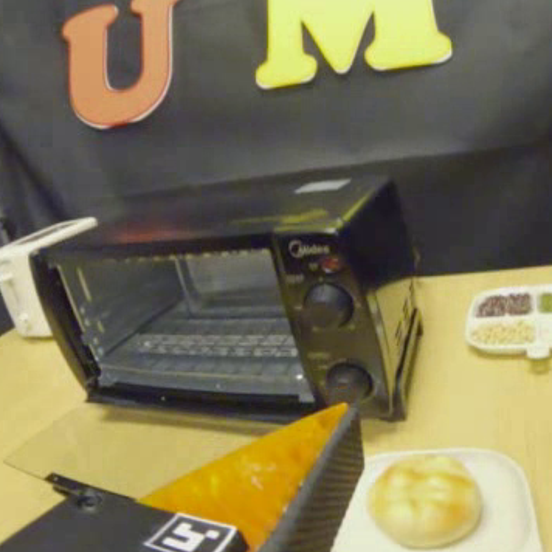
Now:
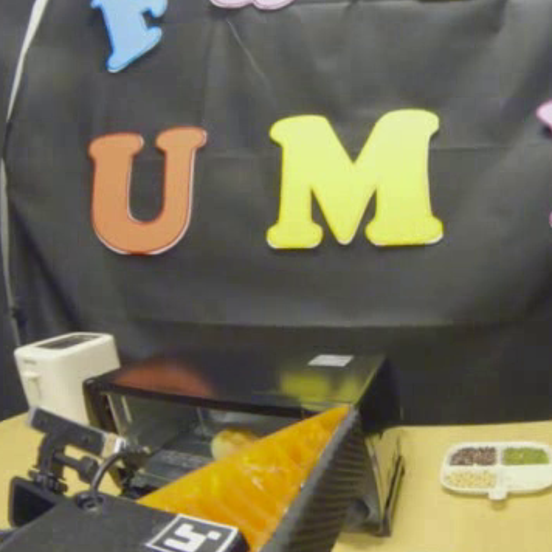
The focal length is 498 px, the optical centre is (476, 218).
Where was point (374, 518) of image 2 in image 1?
[382, 394]
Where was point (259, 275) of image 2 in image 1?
[251, 122]
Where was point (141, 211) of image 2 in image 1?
[120, 79]
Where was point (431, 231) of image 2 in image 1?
[439, 50]
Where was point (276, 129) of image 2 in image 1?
out of view
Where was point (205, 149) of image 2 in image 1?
[183, 2]
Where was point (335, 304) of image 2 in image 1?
[336, 141]
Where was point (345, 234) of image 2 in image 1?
[342, 62]
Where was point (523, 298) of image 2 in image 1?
[549, 123]
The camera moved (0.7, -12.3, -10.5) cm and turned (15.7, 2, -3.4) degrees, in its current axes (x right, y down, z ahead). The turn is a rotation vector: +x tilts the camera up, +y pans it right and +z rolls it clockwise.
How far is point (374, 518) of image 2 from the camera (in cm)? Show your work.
In image 1: (382, 394)
Lens distortion: too large to triangulate
Depth ≈ 43.6 cm
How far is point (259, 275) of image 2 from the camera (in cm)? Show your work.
In image 1: (251, 122)
Lens distortion: too large to triangulate
Depth ≈ 93.2 cm
